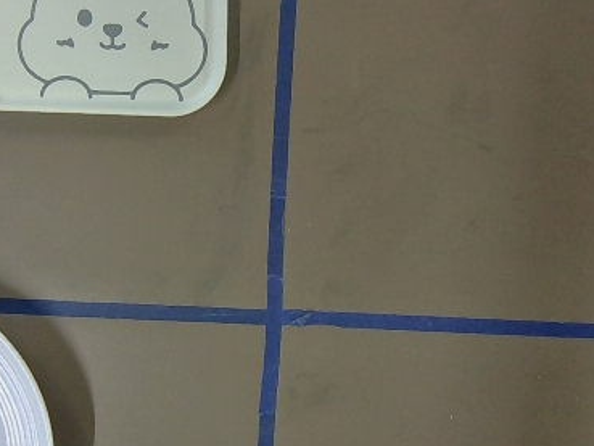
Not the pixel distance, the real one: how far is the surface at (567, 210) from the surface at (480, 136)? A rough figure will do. About 0.07 m
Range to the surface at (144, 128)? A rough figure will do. About 0.47 m
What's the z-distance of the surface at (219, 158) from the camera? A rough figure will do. About 0.47 m
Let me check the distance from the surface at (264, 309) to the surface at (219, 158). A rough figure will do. About 0.10 m
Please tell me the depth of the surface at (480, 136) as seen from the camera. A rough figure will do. About 0.48 m
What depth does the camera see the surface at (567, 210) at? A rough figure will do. About 0.49 m
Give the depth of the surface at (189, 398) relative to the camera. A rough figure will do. About 0.48 m
